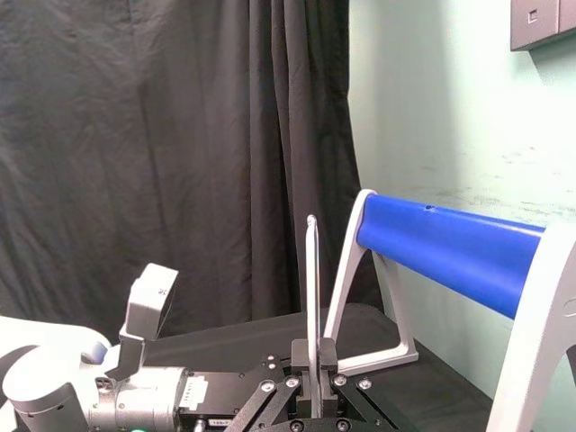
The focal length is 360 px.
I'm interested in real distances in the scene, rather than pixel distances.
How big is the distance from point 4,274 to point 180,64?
0.97 m

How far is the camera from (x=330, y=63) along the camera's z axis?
0.96 metres

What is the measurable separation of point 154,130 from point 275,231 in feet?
1.75

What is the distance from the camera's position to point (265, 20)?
97.3 cm

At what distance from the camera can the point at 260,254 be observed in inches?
40.97

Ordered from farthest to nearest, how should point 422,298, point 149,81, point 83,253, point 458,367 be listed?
point 83,253 → point 149,81 → point 422,298 → point 458,367

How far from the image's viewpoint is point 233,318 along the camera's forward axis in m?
1.16

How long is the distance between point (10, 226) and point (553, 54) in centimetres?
159.4

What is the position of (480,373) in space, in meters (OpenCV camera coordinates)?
(0.461, 0.373, 0.859)

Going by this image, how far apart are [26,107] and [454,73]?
51.50 inches

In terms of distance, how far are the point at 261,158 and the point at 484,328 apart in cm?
71.3

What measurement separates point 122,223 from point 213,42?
2.198 ft

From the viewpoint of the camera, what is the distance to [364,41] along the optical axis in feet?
3.78

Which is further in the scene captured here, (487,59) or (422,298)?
(422,298)

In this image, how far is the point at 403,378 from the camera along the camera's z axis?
1.697 ft

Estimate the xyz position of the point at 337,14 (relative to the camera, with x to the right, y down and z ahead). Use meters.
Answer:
(0.124, -0.561, 0.954)

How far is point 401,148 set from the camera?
3.406 ft

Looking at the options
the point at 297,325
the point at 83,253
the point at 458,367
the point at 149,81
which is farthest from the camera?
the point at 83,253

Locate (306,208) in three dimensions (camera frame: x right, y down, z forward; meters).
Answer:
(0.039, -0.035, 0.935)

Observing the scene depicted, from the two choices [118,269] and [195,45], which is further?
[118,269]

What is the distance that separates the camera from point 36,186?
47.59 inches

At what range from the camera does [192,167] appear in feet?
3.83
